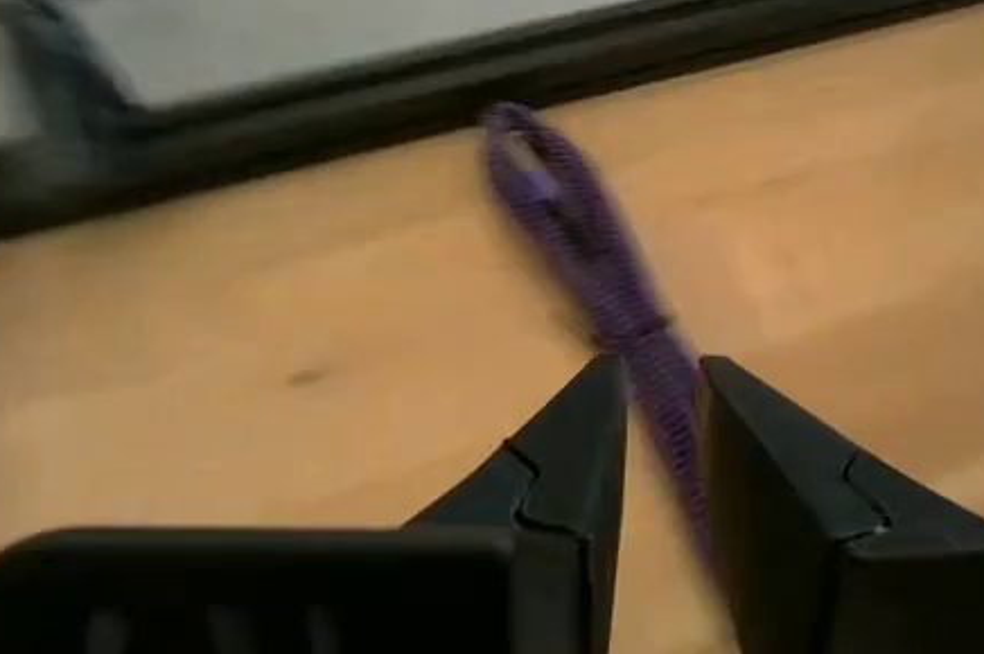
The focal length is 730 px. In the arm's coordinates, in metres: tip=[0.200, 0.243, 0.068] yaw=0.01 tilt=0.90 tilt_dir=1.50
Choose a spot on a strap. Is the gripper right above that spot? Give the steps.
Strap: at (578, 240)
Spot straight below the gripper: (599, 509)
Offset right in the image ≈ -0.005 m
Offset up in the image ≈ 0.075 m
Image right, in the arm's axes = (cos(yaw), sin(yaw)) = (cos(0.01), sin(0.01)) = (1.000, 0.010)
Image up, in the arm's axes = (-sin(yaw), cos(yaw)) = (-0.010, 1.000)
Move = offset right × image right + offset up × image up = -0.005 × (1.000, 0.010) + 0.075 × (-0.010, 1.000) = (-0.006, 0.075) m
Goal = tip + move = (0.200, 0.243) + (-0.006, 0.075) = (0.194, 0.318) m
Distance to move = √((-0.006)² + 0.075²) = 0.075 m
Lined up (within 0.02 m)? 0.075 ≥ 0.02, so no
